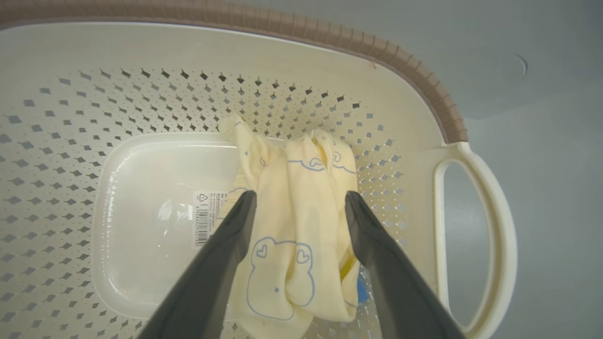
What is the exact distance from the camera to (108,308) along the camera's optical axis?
178mm

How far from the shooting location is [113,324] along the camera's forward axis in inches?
6.92

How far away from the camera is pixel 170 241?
19.4 centimetres

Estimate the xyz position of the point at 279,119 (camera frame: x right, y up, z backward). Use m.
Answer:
(-0.014, 0.028, -0.150)

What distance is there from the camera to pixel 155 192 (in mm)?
193

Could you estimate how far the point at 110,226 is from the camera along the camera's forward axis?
184 mm

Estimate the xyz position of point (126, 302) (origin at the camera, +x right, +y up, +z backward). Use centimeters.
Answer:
(-14.2, -11.5, -18.3)

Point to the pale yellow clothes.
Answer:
(302, 226)

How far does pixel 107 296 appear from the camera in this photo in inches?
7.06

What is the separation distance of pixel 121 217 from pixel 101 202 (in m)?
0.02

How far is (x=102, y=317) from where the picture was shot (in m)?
0.17

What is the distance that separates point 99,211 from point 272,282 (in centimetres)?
16.5

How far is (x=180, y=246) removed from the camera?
0.20 meters

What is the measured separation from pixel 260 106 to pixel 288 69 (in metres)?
0.04
